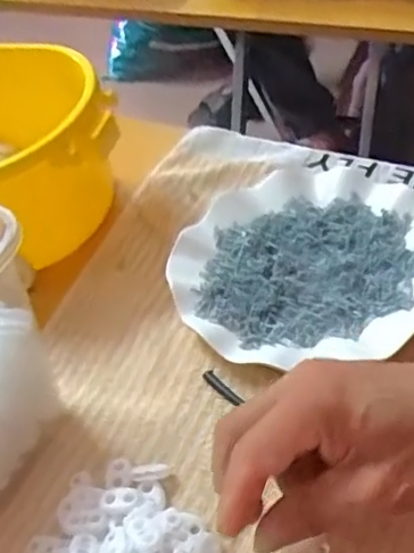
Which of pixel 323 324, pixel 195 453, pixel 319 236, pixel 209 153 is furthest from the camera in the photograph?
pixel 209 153

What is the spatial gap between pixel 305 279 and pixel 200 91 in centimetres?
123.0

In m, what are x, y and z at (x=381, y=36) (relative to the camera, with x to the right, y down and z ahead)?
(0.187, -0.252, 0.724)

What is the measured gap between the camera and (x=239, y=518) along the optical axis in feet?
0.95

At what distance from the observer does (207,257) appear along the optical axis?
1.558 feet

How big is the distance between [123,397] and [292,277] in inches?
5.37

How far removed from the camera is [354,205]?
19.01 inches

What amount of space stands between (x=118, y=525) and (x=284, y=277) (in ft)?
0.63

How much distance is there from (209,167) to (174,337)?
0.17m

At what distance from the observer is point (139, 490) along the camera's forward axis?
14.33 inches

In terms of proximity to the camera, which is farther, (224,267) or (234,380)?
(224,267)

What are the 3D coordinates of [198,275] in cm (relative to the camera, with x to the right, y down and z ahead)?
(-0.5, 0.1, 45.9)

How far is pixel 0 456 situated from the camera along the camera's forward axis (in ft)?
1.18

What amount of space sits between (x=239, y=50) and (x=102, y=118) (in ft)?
2.32

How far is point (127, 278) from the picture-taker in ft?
1.64

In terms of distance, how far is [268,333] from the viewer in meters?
0.42

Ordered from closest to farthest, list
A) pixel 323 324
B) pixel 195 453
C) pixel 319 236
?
pixel 195 453
pixel 323 324
pixel 319 236

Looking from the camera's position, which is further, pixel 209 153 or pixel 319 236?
pixel 209 153

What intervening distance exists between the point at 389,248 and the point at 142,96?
1.27 m

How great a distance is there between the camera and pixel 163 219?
52.5 centimetres

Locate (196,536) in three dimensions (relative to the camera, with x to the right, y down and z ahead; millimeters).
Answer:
(-6, 136, 339)

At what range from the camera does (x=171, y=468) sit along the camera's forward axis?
37.8 cm
